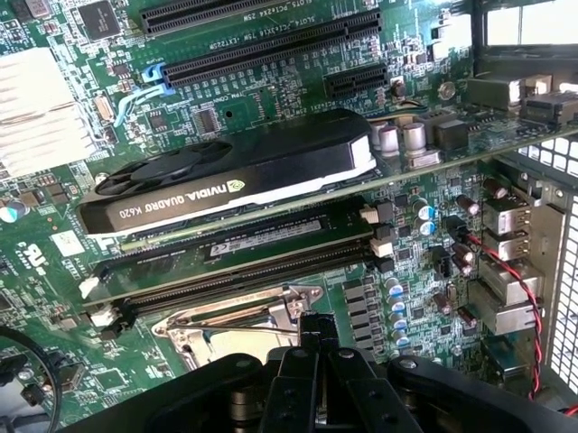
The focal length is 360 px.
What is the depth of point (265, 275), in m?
0.19
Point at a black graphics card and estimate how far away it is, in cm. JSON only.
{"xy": [269, 162], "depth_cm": 9.6}
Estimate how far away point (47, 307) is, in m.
0.19
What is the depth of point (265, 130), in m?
0.14
